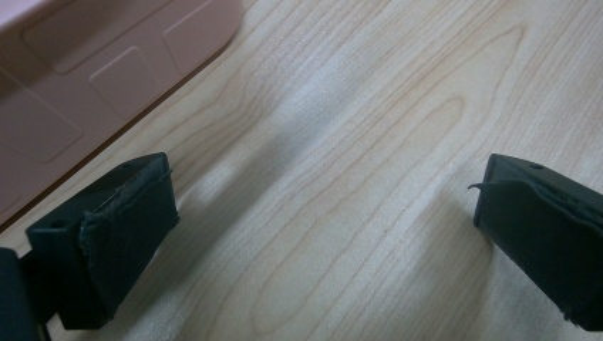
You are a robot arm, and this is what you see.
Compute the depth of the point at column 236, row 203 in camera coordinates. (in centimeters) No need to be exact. 10 cm
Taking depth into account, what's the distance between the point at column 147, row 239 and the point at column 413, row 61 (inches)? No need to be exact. 4 in
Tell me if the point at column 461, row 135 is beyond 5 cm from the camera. yes
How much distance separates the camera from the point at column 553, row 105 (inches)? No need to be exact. 4 in
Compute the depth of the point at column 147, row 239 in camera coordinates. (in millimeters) 72 mm
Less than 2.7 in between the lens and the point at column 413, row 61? no
